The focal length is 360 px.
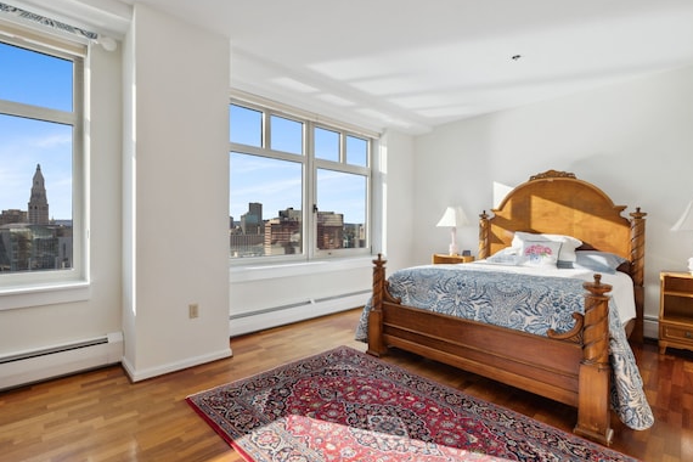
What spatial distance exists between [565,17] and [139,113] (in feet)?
9.73

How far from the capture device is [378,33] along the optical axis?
8.75 feet

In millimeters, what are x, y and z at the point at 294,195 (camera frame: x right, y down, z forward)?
(-606, -421, 4144)

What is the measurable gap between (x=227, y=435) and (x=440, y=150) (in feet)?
14.0

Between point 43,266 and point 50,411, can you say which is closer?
point 50,411

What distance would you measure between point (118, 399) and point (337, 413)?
4.40 ft

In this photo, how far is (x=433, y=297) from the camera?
263 cm

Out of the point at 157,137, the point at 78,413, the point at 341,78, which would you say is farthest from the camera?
the point at 341,78

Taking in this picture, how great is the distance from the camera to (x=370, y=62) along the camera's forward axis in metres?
3.15

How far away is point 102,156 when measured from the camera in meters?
2.61

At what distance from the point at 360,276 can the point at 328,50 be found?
2680 millimetres

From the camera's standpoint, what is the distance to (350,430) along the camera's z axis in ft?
6.06

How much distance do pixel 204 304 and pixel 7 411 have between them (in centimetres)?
119

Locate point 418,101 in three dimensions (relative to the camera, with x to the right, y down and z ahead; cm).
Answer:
(82, -148, 405)

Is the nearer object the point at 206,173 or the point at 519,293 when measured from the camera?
the point at 519,293

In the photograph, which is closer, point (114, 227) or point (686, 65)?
point (114, 227)

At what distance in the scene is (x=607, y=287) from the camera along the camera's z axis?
1828 millimetres

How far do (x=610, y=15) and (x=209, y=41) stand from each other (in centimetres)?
283

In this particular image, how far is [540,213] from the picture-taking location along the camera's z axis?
3.88 meters

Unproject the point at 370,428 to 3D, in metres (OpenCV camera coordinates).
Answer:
(0.12, 1.03, 1.87)

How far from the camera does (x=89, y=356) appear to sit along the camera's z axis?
2.52 meters

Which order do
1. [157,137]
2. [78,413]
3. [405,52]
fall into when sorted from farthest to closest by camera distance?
[405,52], [157,137], [78,413]

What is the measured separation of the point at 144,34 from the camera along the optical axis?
7.72 ft
